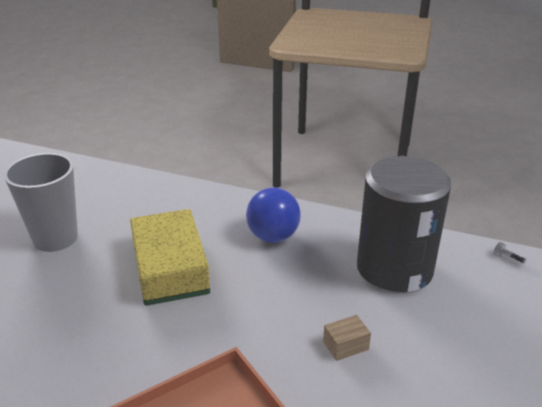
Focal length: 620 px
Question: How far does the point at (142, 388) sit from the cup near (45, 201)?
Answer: about 0.214 metres

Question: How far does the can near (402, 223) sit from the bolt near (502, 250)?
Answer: about 0.150 metres

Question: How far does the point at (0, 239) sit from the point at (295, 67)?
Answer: about 2.318 metres

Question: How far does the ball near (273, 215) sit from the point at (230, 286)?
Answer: about 0.082 metres

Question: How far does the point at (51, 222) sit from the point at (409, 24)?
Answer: about 1.569 metres

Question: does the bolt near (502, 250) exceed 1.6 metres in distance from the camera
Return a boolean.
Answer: false

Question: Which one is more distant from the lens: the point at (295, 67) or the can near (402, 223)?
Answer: the point at (295, 67)

